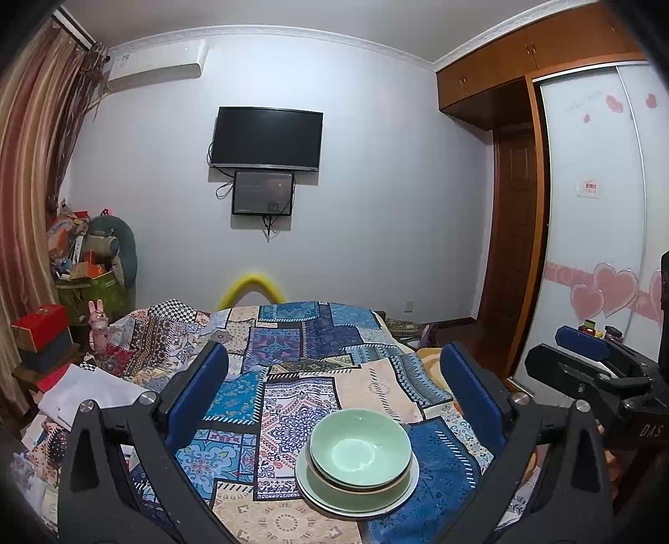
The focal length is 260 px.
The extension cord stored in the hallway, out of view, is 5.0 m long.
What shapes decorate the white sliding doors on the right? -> Pink hearts
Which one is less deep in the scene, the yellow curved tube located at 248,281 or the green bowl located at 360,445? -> the green bowl
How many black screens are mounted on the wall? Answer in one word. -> Two
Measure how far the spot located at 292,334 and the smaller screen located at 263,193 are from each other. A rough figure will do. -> approx. 98cm
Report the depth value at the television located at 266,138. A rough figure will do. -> approx. 146cm
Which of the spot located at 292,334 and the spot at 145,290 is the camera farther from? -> the spot at 145,290
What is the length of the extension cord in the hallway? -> The extension cord is 5.0 m long.
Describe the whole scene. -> A room with pale walls has screens mounted on the far wall, an air conditioner above, and striped curtains on the left. In front is a surface covered with patchwork-patterned cloth, holding a stack of pale green dishes between dark gripper jaws. A wooden door and a white sliding-door wardrobe are on the right.
